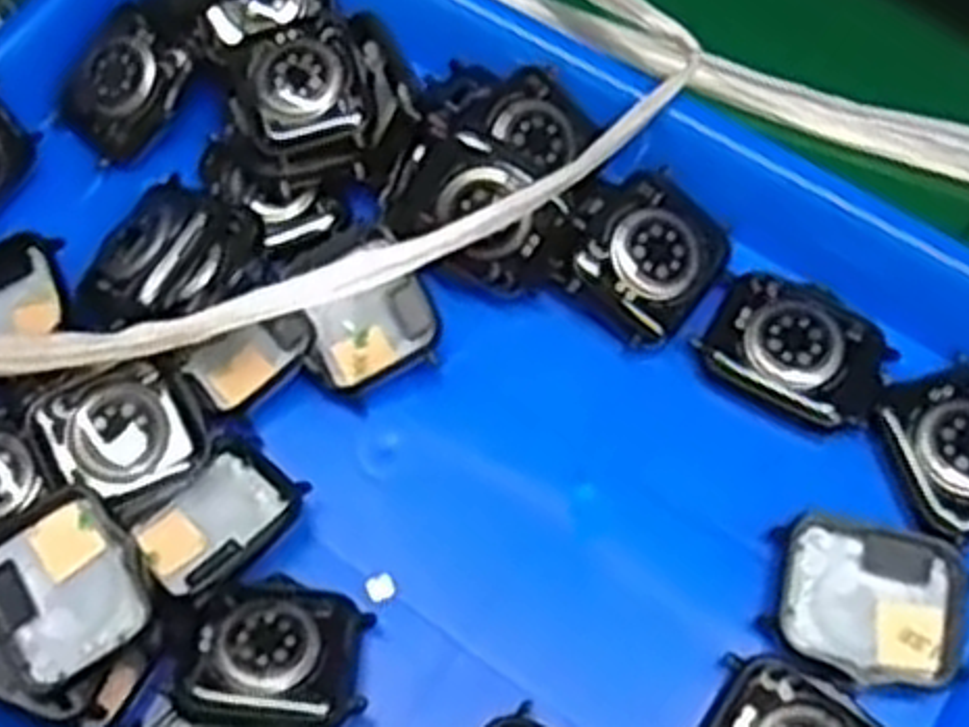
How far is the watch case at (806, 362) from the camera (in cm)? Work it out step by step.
Edges: (717, 307), (879, 390)
Physical span ≈ 4.8 cm
Apparent span = √((879 − 717)² + (390 − 307)²) = 182 px
Focal length ≈ 1390 px
Depth = focal length × physical span ÷ apparent span = 1390 × 4.8 ÷ 182 = 36.7 cm
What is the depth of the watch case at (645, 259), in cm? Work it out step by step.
Edges: (584, 189), (711, 289)
Physical span ≈ 4.4 cm
Apparent span = √((711 − 584)² + (289 − 189)²) = 162 px
Depth = focal length × physical span ÷ apparent span = 1390 × 4.4 ÷ 162 = 37.8 cm
